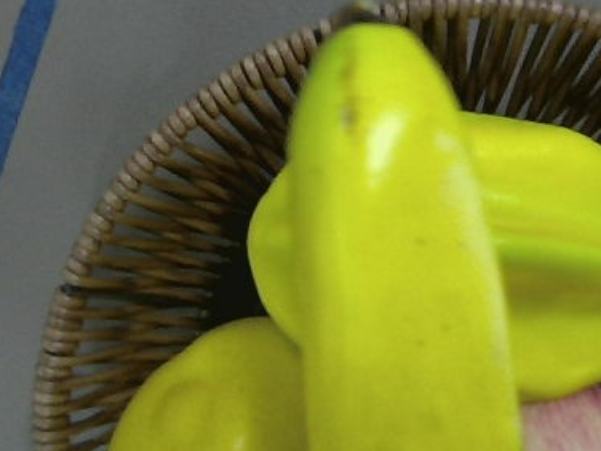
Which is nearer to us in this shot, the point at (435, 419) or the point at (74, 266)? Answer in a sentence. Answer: The point at (435, 419) is in front.
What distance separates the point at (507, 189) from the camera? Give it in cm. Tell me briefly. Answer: 16.6 cm.
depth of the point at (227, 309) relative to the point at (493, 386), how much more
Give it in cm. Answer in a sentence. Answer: My estimate is 9.1 cm.
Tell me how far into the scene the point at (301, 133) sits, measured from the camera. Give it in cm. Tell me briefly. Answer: About 14.4 cm from the camera.
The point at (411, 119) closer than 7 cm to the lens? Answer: No.
